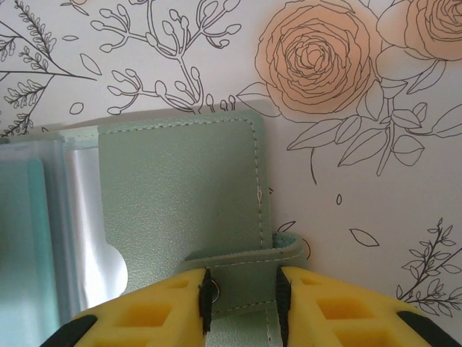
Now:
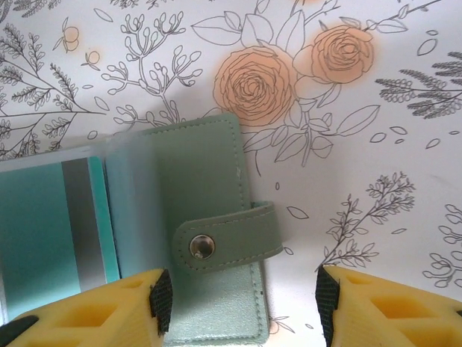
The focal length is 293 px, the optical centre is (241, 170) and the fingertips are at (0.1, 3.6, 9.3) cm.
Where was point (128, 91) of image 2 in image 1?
[130, 49]
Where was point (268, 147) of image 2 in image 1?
[330, 145]
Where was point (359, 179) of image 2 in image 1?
[457, 199]
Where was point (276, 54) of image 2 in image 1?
[353, 10]
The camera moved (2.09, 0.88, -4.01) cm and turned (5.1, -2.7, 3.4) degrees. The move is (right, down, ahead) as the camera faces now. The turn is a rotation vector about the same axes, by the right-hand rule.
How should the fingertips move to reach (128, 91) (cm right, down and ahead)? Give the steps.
Match in image 1: (130, 49)
Lens distortion: small
Corrected for the turn = (130, 49) rotated by (-5.1, 2.7, -3.4) degrees = (143, 86)
Shift in x = 143 − 128 = 15 px
Pixels from centre = 143 − 241 = -98 px
Depth = (focal length × move right − pixels from centre × move ahead) ÷ shift = (293 × 2.09 − (-98) × (-4.01)) ÷ 15 = (612.37 − 392.98) ÷ 15 = 219.39 ÷ 15 = 14.6 cm
Right of the camera = (x − centre x) × depth ÷ focal length = (128 − 241) × 14.6 ÷ 293 = -5.6 cm
Down from the camera = (y − centre y) × depth ÷ focal length = (91 − 170) × 14.6 ÷ 293 = -3.9 cm
Offset = (right, down, depth) − fingertips = (-5.6, -3.9, 14.6) − (0.1, 3.6, 9.3) = (-5.7, -7.5, 5.3) cm
Would the fingertips close on that exact spot? no
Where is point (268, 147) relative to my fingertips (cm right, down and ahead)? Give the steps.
Match in image 1: (330, 145)
Lens distortion: small
Corrected for the turn = (330, 145) rotated by (-5.1, 2.7, -3.4) degrees = (344, 165)
Shift in x = 344 − 268 = 76 px
Pixels from centre = 344 − 241 = 103 px
Depth = (focal length × move right − pixels from centre × move ahead) ÷ shift = (293 × 2.09 − 103 × (-4.01)) ÷ 76 = (612.37 − (-413.03)) ÷ 76 = 1025.4 ÷ 76 = 13.5 cm
Right of the camera = (x − centre x) × depth ÷ focal length = (268 − 241) × 13.5 ÷ 293 = 1.2 cm
Down from the camera = (y − centre y) × depth ÷ focal length = (147 − 170) × 13.5 ÷ 293 = -1.1 cm
Offset = (right, down, depth) − fingertips = (1.2, -1.1, 13.5) − (0.1, 3.6, 9.3) = (1.1, -4.7, 4.2) cm
Would the fingertips close on that exact spot? no
